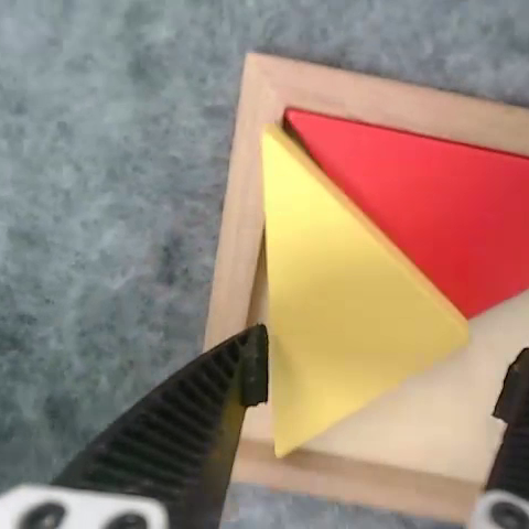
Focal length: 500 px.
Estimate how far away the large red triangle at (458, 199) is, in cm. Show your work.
Physical span: about 3.8 cm
Edges: (440, 289), (470, 146)
Span in the image = sqrt((470 - 440)^2 + (289 - 146)^2) = 146 px
Distance = focal length * physical span / span in the image = 500 * 3.8 / 146 = 13.0 cm
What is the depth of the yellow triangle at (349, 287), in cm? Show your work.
Physical span: about 4.2 cm
Edges: (269, 291), (430, 284)
Span in the image = sqrt((430 - 269)^2 + (291 - 284)^2) = 161 px
Distance = focal length * physical span / span in the image = 500 * 4.2 / 161 = 13.0 cm
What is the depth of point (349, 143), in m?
0.120
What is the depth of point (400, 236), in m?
0.129
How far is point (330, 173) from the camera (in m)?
0.122
